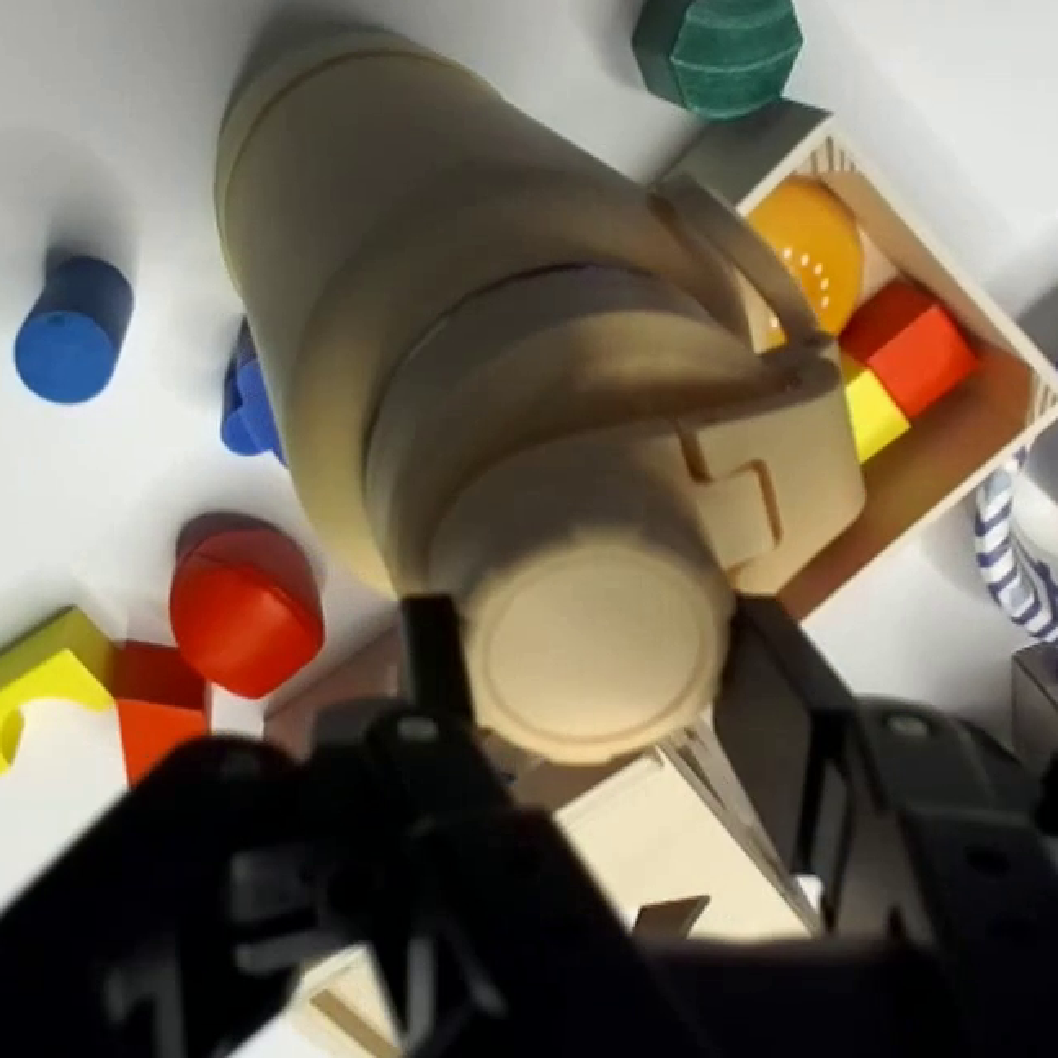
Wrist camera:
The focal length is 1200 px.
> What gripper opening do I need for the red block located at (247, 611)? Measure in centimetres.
Approximately 5.4 cm.
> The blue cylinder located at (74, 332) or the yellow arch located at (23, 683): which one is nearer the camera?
The blue cylinder.
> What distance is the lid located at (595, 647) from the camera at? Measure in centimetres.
Approximately 16.1 cm.
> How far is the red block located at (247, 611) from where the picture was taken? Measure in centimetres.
Approximately 41.9 cm.
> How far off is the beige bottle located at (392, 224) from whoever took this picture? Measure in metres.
Approximately 0.219 m.
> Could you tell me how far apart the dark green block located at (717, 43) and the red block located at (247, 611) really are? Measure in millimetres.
Approximately 233 mm.
